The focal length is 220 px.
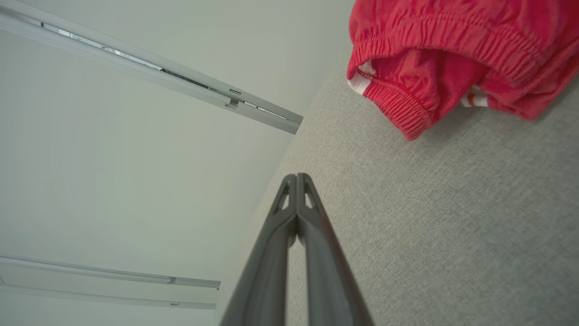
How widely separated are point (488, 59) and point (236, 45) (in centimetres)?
63.6

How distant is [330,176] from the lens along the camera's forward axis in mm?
276

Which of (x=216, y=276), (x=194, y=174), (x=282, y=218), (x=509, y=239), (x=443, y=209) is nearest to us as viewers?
(x=282, y=218)

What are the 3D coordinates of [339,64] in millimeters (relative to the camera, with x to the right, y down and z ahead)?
(86, -161, 368)

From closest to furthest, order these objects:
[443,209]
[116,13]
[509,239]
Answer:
[509,239], [443,209], [116,13]

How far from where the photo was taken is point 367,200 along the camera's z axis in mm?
211

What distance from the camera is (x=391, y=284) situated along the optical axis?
0.167 m

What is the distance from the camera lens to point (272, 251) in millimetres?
66

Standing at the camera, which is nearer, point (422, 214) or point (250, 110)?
point (422, 214)

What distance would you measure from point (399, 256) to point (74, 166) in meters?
1.001

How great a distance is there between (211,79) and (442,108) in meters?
0.654

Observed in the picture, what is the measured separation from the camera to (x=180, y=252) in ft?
3.445

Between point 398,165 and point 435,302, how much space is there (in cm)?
10.2

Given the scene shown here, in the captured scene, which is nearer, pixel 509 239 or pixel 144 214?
pixel 509 239

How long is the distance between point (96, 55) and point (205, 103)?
0.305 meters

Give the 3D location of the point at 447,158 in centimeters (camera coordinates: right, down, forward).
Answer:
(11.3, -0.2, 15.7)

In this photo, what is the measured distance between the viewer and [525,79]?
10.3 cm

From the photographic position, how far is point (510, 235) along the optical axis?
0.382 ft

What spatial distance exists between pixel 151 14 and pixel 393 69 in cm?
66.3

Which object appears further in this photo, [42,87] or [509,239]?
[42,87]

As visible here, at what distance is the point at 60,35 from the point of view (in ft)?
1.747

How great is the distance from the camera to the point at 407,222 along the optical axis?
0.170m

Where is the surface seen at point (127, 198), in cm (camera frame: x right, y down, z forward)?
(-61.4, 14.0, 84.6)
